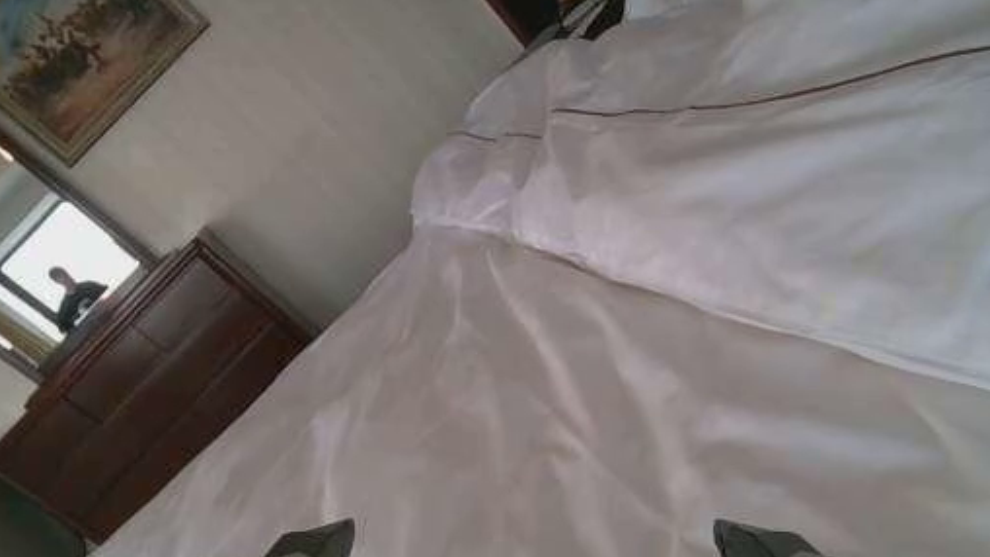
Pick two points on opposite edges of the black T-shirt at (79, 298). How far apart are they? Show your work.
True size ≈ 21.8 cm
Edge pixels: (57, 324), (93, 283)
Apparent size = √((93 - 57)² + (324 - 283)²) = 55 px
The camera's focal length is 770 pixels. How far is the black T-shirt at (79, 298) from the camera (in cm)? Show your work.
Depth = focal length · true size / apparent size = 770 · 21.8 / 55 = 305.2 cm
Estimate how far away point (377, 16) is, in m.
3.15
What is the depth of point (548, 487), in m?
0.58
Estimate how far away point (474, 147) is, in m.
1.36
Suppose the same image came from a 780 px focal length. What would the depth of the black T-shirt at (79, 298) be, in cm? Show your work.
Depth = focal length · true size / apparent size = 780 · 21.8 / 55 = 309.2 cm
